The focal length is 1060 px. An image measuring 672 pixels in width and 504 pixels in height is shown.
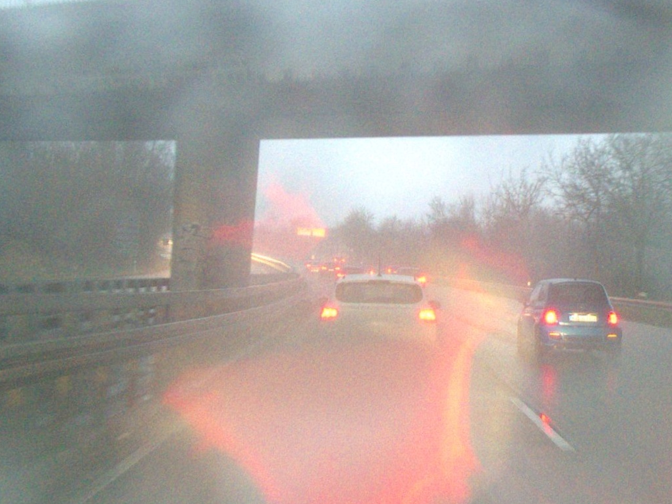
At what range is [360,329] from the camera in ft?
44.7

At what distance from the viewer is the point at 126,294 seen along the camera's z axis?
67.2ft

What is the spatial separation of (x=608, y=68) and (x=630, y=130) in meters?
7.24

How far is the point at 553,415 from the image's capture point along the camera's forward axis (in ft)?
61.8

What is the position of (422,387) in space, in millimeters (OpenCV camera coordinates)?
(1107, 1652, 13535)

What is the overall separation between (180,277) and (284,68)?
17.5 ft

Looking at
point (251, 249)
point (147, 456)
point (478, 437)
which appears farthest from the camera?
point (251, 249)

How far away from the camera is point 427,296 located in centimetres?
1372

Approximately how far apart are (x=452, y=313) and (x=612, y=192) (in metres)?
6.49

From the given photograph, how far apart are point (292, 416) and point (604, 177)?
27.3ft

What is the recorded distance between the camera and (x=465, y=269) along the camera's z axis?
1362 cm

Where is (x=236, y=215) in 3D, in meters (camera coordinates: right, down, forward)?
(-2.61, -0.90, 28.46)

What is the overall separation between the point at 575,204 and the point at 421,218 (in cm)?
609

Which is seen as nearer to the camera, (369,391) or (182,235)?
(369,391)

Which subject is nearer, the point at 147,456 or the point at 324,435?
the point at 147,456

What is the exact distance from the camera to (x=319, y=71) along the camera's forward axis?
20099mm

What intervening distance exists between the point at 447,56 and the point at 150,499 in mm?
12916

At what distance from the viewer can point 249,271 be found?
94.0 feet

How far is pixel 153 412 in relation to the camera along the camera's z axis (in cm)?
1152

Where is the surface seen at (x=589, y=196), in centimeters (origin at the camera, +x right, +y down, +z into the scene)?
(459, -96, 1895)

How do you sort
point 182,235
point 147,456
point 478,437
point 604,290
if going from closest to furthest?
1. point 147,456
2. point 478,437
3. point 604,290
4. point 182,235

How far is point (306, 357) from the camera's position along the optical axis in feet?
44.9

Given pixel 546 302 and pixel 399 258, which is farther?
pixel 546 302
